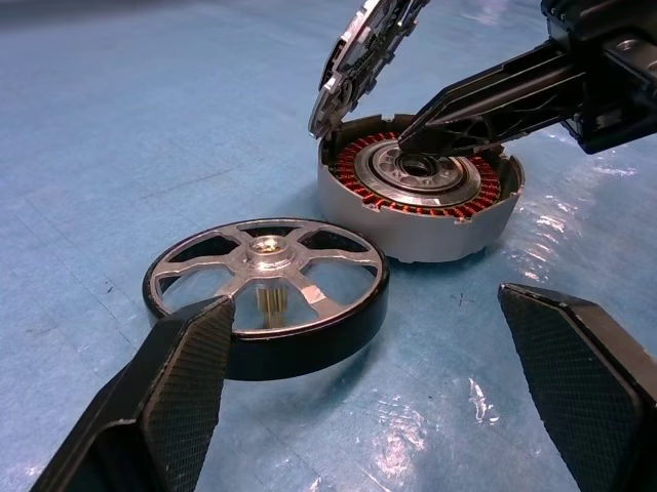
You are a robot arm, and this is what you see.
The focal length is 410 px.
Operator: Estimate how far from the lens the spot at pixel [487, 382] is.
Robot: 14.0 cm
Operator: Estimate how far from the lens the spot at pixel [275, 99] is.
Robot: 30.3 cm
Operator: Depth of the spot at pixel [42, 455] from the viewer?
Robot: 11.5 cm
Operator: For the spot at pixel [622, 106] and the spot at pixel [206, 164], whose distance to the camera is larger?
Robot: the spot at pixel [206, 164]
